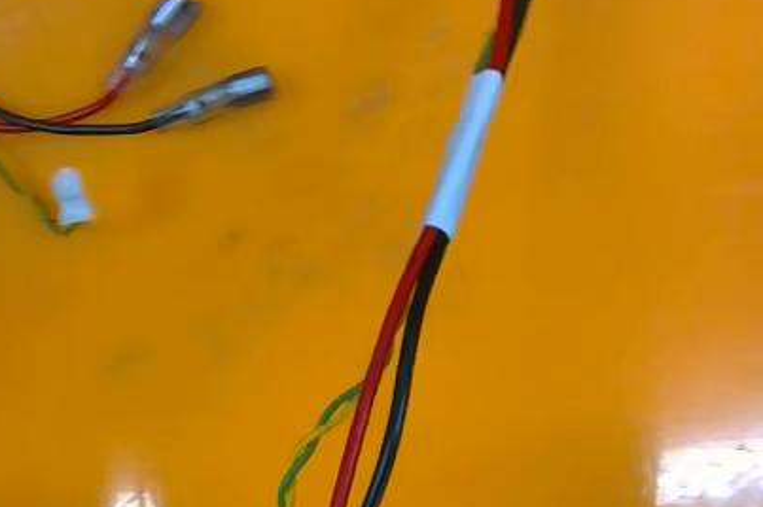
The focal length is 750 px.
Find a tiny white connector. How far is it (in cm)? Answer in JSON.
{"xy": [70, 195], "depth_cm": 14.6}
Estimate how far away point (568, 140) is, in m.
0.138
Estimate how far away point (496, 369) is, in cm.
15.9
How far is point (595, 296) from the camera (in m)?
0.151
